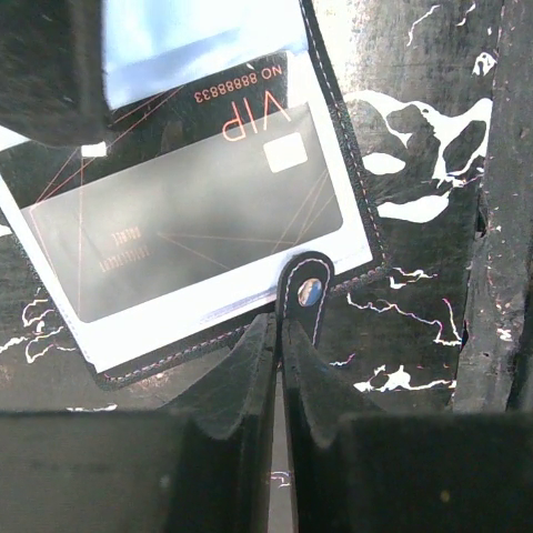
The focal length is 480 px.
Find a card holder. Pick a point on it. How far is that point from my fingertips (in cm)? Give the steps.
Where the fingertips would meet: at (276, 328), depth ≈ 14.9 cm
Card holder: at (163, 217), depth ≈ 13.8 cm
Forward = object depth − fingertip depth = 13.8 − 14.9 = -1.1 cm
Right of the fingertips ≈ -3.2 cm
Down from the fingertips ≈ -3.3 cm
Straight-line distance = √(forward² + right² + down²) = √((-1.1)² + (-3.2)² + (-3.3)²) = 4.7 cm
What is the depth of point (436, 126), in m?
0.149
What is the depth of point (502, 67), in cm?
15.5
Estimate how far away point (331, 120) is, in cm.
13.9
